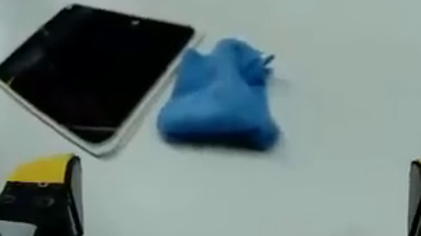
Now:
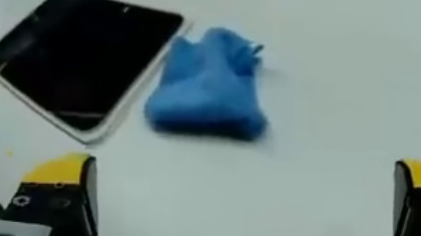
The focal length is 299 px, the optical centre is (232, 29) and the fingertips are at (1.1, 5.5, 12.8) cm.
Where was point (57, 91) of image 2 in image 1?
[68, 104]
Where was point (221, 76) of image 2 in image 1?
[233, 86]
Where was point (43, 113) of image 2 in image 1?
[55, 127]
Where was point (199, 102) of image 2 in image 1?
[211, 113]
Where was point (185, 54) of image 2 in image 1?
[197, 66]
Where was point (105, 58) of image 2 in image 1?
[116, 71]
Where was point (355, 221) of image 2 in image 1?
[367, 226]
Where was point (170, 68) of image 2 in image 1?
[182, 80]
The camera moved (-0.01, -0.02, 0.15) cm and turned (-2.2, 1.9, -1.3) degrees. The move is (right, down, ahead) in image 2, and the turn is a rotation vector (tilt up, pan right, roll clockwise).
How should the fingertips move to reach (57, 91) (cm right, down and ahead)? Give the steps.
Match in image 1: (68, 104)
Lens distortion: too large to triangulate
Depth: about 23.2 cm
Right of the camera: about -15.8 cm
Down from the camera: about 5.6 cm
Offset = (right, down, depth) - fingertips = (-15.8, 5.6, 23.2) - (1.1, 5.5, 12.8) = (-16.9, 0.1, 10.4) cm
Between the fingers? no
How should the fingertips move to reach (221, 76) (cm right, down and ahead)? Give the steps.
Match in image 1: (233, 86)
Lens distortion: small
Corrected for the turn = (233, 86) rotated by (2.2, -1.9, 1.3) degrees = (222, 74)
Parallax in y = 74 - 76 = -2 px, too small to triangulate
Depth: about 21.1 cm
Right of the camera = (x - centre x) * depth / focal length = (221 - 232) * 21.1 / 299 = -0.8 cm
Down from the camera = (y - centre y) * depth / focal length = (76 - 29) * 21.1 / 299 = 3.3 cm
Offset = (right, down, depth) - fingertips = (-0.8, 3.3, 21.1) - (1.1, 5.5, 12.8) = (-1.9, -2.2, 8.3) cm
Between the fingers? no
